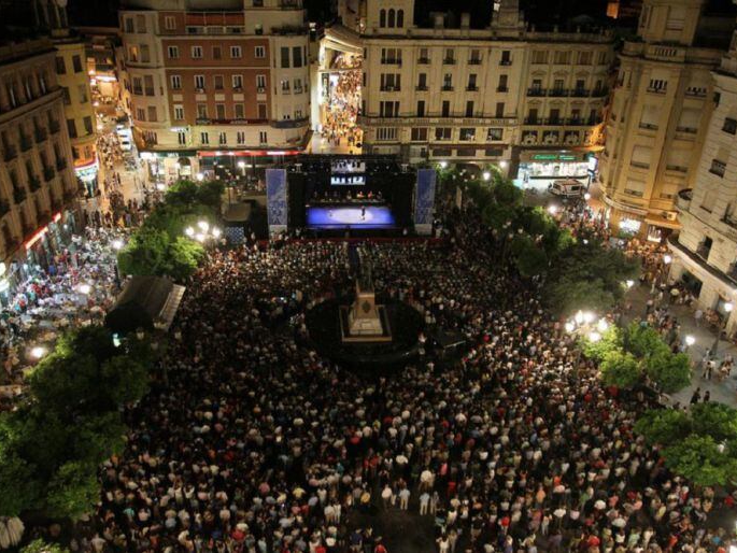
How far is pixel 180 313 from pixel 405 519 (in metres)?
20.7

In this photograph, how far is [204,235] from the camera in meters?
50.0

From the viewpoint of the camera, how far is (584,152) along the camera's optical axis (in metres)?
71.6

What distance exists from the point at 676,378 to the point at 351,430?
1679 cm

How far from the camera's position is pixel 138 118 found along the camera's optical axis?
2635 inches

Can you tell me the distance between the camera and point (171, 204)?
50.0m

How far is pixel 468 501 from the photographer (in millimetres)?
27087

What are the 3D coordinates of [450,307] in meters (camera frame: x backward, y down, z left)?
(-42.97, 2.06, -5.48)

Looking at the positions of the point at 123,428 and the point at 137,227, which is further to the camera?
the point at 137,227

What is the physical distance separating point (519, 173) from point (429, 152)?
10.6 meters

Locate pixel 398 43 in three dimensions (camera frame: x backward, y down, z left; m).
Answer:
(-66.00, -24.04, -3.10)

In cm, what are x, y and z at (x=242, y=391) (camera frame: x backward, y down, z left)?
(-3246, 584, 642)

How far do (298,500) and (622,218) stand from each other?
4411 centimetres

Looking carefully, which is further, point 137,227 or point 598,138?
point 598,138

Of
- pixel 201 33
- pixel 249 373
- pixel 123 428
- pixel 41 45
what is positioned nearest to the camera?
pixel 123 428

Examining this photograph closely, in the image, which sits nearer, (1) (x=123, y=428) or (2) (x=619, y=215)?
(1) (x=123, y=428)

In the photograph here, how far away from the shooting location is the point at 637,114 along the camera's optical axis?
183 ft

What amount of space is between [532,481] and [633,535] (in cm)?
440

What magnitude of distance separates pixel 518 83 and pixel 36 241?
49.3m

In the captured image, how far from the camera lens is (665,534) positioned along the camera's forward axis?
1059 inches

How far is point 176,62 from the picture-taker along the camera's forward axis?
64.3 meters

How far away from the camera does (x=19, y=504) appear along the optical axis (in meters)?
23.4

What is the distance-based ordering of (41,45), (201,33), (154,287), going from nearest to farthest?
(154,287), (41,45), (201,33)
